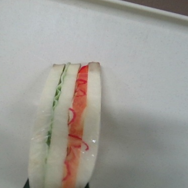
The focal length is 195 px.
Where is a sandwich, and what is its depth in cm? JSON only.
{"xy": [66, 142], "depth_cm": 12.6}
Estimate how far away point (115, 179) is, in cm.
21.5
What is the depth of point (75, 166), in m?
0.123
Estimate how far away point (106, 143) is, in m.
0.206
